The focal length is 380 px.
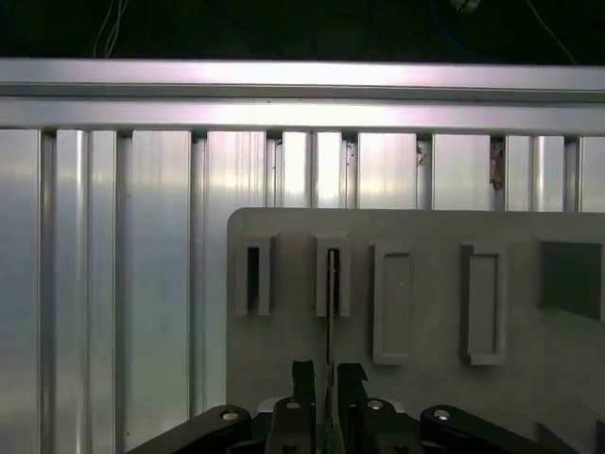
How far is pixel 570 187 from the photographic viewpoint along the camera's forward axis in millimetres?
202

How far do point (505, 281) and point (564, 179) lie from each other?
7.2 cm

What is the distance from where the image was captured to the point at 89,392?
198 mm

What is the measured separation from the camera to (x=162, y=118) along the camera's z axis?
197 mm

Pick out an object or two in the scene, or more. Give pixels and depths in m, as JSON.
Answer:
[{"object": "grey holder block", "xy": [425, 236], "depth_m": 0.191}]

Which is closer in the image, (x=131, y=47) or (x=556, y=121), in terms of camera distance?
(x=556, y=121)

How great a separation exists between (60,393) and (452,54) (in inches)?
44.88

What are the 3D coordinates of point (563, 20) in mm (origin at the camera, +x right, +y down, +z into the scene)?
(730, -589, 1029)

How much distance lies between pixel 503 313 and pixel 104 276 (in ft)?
0.670

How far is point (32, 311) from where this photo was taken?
19.6cm

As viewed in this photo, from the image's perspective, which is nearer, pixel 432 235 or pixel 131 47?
pixel 432 235

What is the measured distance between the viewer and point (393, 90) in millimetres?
197

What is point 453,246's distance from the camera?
191 millimetres

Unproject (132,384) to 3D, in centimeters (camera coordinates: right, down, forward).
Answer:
(-9.0, 8.1, 19.8)

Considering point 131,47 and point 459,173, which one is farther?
point 131,47

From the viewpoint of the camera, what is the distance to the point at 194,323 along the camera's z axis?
199mm

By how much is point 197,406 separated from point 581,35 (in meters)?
1.343

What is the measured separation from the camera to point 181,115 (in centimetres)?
19.7
